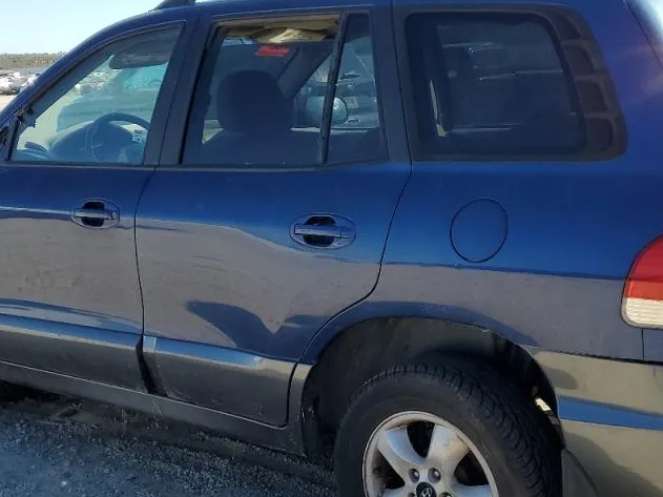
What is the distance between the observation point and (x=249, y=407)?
139 inches

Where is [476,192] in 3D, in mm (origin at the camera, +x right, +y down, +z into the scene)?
(419, -161, 2902)

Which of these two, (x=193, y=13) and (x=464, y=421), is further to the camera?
(x=193, y=13)

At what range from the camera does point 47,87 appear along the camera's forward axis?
4.25 meters

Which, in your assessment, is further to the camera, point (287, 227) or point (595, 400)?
point (287, 227)

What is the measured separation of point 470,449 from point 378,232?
70cm

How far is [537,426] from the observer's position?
2.89 m

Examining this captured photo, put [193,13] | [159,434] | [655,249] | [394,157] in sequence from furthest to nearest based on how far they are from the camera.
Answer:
[159,434], [193,13], [394,157], [655,249]

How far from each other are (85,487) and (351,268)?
1699 mm

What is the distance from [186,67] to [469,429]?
1.76 m

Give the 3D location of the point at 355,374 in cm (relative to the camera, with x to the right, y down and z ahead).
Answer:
(8, 42, 337)

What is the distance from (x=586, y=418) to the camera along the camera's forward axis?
271cm

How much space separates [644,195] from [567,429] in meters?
0.67

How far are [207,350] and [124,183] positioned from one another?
2.41 feet

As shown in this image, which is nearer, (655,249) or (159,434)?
(655,249)

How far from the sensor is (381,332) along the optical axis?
3.25m

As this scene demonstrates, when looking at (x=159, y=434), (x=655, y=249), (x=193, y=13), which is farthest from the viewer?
(x=159, y=434)

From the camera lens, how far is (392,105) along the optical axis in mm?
3173

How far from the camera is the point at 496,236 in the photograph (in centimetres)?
282

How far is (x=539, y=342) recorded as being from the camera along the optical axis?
275 cm

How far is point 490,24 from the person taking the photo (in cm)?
304

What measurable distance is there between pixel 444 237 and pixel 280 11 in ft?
3.85

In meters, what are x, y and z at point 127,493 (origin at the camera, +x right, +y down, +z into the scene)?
(-0.80, 0.97, 4.04)
